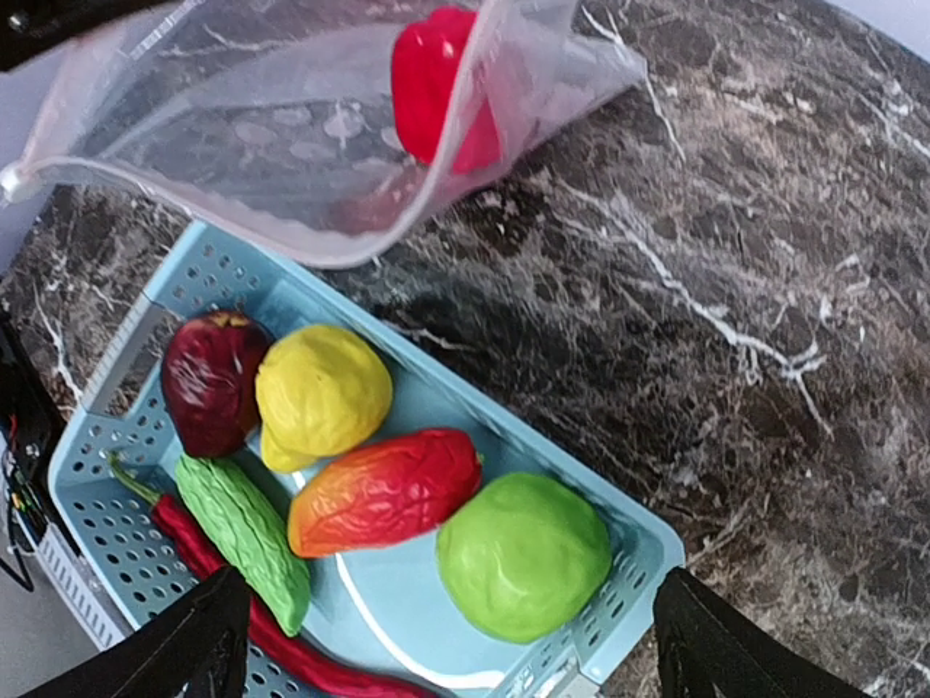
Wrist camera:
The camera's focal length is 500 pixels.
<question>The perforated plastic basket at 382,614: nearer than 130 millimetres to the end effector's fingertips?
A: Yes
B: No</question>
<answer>B</answer>
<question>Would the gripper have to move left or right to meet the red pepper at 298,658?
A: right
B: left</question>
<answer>B</answer>
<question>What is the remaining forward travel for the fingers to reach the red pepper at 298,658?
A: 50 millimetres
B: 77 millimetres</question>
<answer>B</answer>
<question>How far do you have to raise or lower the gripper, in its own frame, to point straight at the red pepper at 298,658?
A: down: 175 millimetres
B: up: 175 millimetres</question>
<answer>A</answer>
